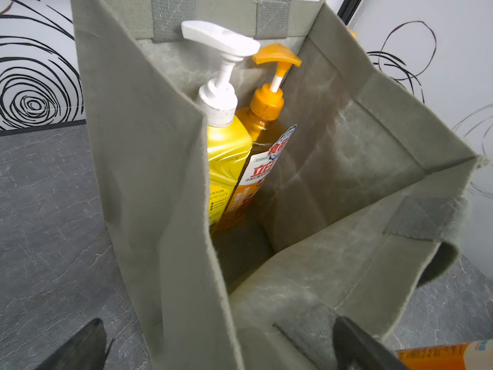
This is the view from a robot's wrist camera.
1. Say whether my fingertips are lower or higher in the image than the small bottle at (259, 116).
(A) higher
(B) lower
B
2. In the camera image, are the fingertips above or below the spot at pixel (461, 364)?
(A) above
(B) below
A
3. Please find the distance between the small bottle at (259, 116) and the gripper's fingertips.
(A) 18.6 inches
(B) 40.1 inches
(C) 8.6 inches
C
